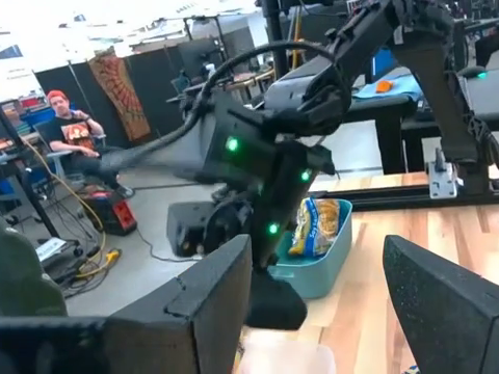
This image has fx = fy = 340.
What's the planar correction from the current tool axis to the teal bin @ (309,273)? right by 2.1 centimetres; down by 23.7 centimetres
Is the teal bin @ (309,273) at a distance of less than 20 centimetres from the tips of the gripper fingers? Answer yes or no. no
